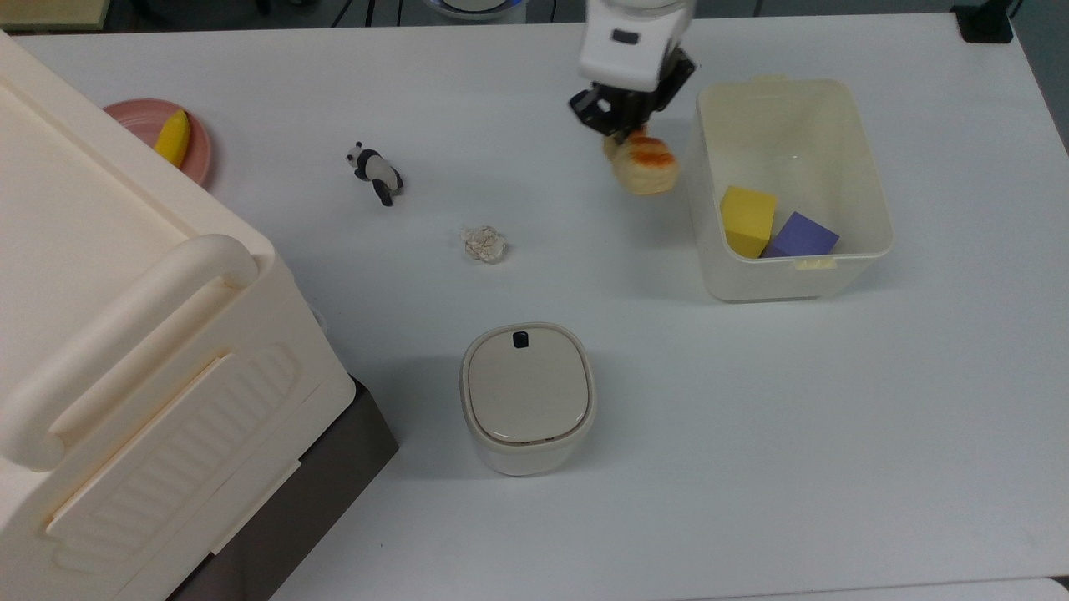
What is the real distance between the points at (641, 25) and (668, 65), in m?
0.087
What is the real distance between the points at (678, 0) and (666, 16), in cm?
1.5
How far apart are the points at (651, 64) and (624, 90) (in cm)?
12.1
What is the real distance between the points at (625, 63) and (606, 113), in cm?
17.1
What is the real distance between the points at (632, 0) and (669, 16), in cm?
3.1
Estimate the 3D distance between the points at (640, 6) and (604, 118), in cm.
17.8
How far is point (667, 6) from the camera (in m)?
0.574
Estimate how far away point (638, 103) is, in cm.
73.6
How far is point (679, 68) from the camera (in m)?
0.722
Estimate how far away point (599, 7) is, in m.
0.585
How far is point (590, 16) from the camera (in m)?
0.585
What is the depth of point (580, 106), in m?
0.701
